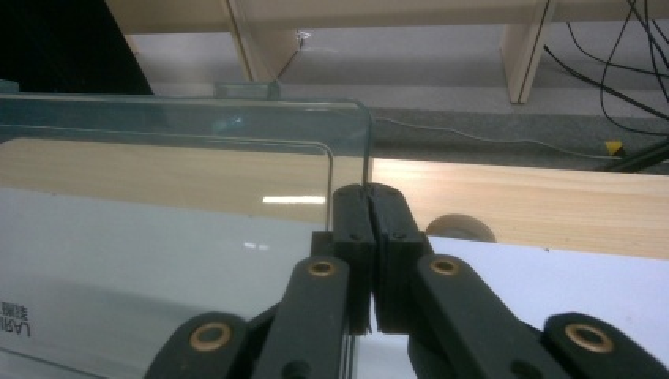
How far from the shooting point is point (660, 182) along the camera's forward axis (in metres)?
0.262

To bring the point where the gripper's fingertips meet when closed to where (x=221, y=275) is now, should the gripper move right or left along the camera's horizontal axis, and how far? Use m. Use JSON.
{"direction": "left", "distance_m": 0.073}

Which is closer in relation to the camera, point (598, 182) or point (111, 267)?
point (111, 267)

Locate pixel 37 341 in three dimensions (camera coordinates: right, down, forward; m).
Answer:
(-0.172, 0.088, 0.197)

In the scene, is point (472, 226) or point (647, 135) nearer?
point (472, 226)

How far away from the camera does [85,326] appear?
0.197m

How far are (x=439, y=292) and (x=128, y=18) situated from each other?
1.950 m

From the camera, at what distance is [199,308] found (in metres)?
0.189

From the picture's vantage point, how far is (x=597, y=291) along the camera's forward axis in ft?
0.620

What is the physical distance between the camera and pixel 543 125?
1321 millimetres

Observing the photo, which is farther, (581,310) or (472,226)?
(472,226)

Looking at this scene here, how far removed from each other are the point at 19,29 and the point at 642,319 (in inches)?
58.90

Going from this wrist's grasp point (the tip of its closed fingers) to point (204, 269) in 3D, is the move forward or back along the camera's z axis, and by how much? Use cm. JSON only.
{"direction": "forward", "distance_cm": 8.7}

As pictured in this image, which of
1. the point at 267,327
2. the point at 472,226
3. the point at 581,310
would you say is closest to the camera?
the point at 267,327

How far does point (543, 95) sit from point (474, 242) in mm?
1520

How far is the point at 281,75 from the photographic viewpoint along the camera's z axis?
74.04 inches

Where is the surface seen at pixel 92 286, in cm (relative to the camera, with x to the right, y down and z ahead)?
(-14.9, 6.0, 21.0)

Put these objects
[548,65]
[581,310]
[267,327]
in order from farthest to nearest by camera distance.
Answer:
[548,65], [581,310], [267,327]

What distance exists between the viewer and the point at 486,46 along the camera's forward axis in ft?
6.048

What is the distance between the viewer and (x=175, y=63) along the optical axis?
2145mm

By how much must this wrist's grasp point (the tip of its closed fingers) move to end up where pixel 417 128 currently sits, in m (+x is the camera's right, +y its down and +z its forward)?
(0.334, -0.255, 1.298)

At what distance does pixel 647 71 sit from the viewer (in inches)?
57.10

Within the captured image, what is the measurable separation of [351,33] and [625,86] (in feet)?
4.719

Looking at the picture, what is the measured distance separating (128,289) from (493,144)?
132.5cm

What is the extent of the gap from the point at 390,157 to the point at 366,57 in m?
0.858

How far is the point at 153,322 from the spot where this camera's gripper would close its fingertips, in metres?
0.150

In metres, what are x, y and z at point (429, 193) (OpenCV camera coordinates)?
(0.079, 0.003, 0.283)
